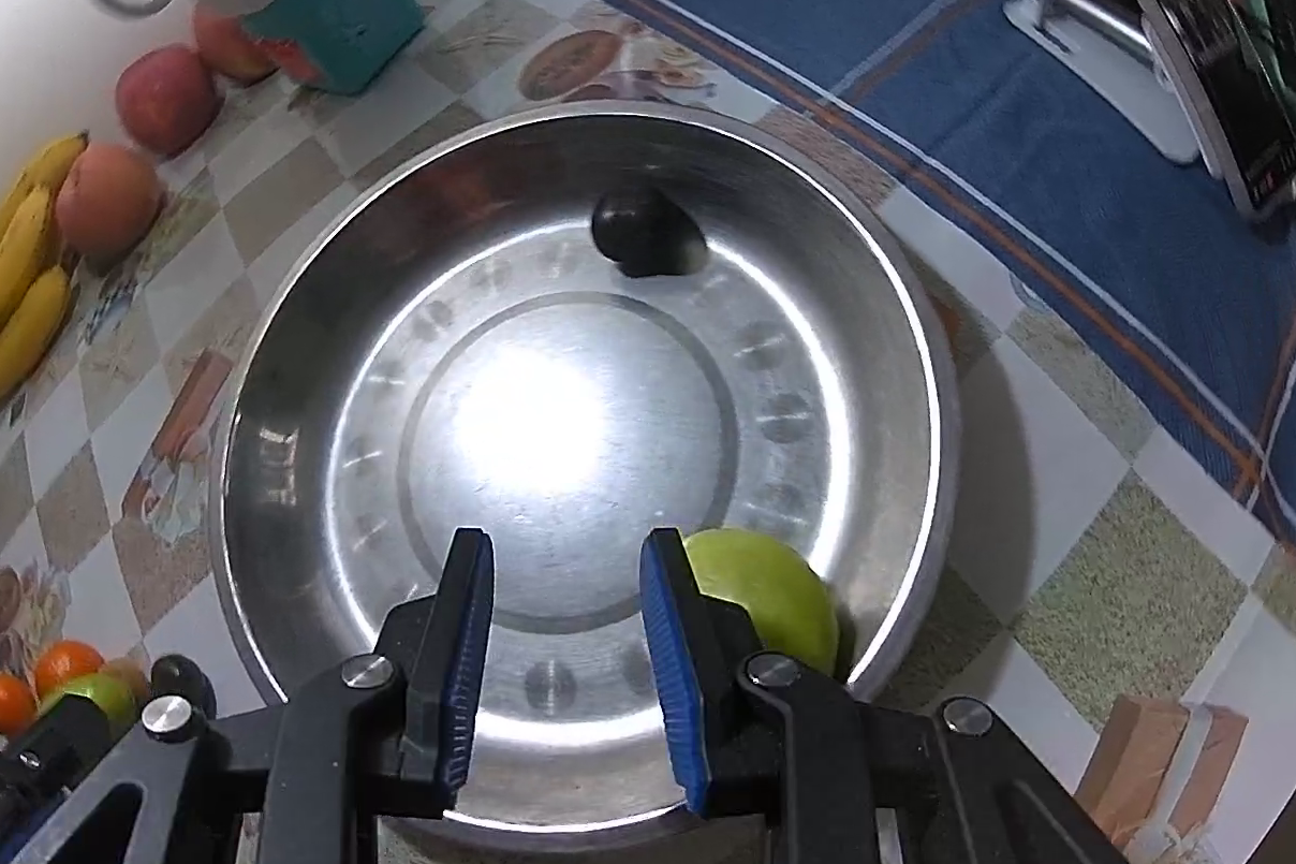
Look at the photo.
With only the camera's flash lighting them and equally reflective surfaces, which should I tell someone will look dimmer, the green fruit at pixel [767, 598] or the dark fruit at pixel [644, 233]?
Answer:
the dark fruit
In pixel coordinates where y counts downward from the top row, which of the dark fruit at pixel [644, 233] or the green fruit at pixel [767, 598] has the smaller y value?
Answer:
the dark fruit
